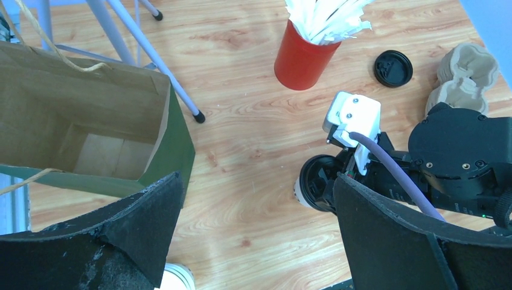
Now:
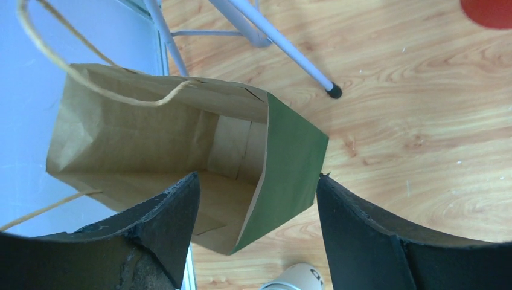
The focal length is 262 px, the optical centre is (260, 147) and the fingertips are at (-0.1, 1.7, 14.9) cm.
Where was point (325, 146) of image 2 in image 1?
[192, 159]
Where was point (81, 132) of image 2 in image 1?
out of view
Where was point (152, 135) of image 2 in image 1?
[17, 132]
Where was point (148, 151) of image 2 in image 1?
[9, 150]
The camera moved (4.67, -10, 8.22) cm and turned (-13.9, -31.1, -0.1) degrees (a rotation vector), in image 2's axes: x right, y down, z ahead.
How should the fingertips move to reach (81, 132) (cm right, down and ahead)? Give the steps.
Match in image 1: out of view, so can't triangulate
Depth: about 26.9 cm
Right of the camera: about -18.6 cm
Down from the camera: about -1.6 cm
Offset = (right, down, depth) - fingertips = (-18.6, -1.6, 26.9) - (-0.1, 1.7, 14.9) = (-18.5, -3.3, 12.0) cm
Would the fingertips close on that exact spot? no
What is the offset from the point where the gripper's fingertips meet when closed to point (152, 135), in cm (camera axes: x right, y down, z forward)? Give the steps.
Match in image 1: (17, 132)
Lens distortion: small
Without the rotation = (17, 132) rotated by (13.9, 31.1, 0.1) degrees = (202, 77)
Shift in y = 77 - 135 = -58 px
Pixels from centre = 77 - 147 = -70 px
Depth = (focal length * move down - pixels from centre * move ahead) / shift = (262 * (-10) - (-70) * 8.22) / (-58) = (-2620 - (-575.4)) / (-58) = -2044.6 / (-58) = 35.3 cm
Right of the camera = (x - centre x) * depth / focal length = (152 - 260) * 35.3 / 262 = -14.6 cm
Down from the camera = (y - centre y) * depth / focal length = (135 - 147) * 35.3 / 262 = -1.6 cm
Offset = (right, down, depth) - fingertips = (-14.6, -1.6, 35.3) - (-0.1, 1.7, 14.9) = (-14.5, -3.3, 20.4) cm
Would the fingertips close on that exact spot? no
